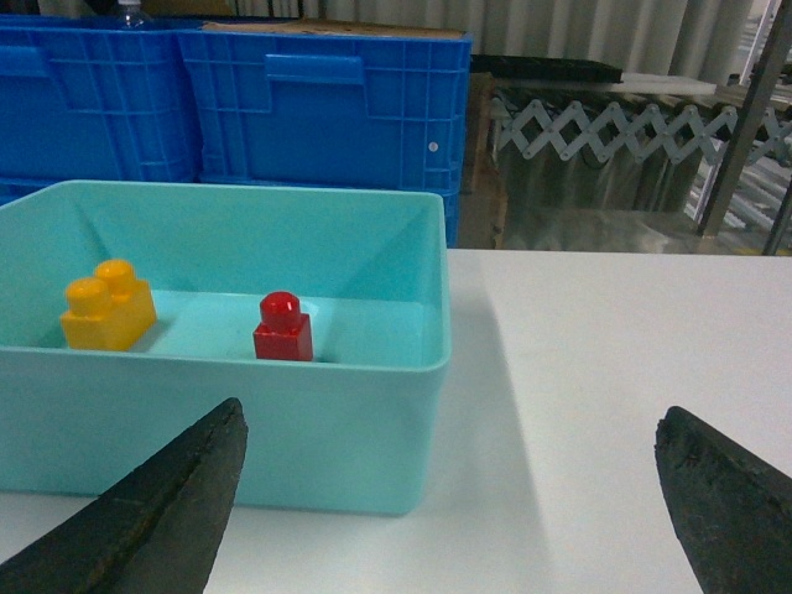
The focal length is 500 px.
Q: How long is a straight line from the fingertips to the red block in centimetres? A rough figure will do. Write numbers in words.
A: Twenty-four centimetres.
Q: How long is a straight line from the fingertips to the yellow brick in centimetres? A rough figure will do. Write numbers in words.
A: Thirty-two centimetres.
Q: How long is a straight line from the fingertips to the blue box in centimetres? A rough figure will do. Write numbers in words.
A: Twelve centimetres.
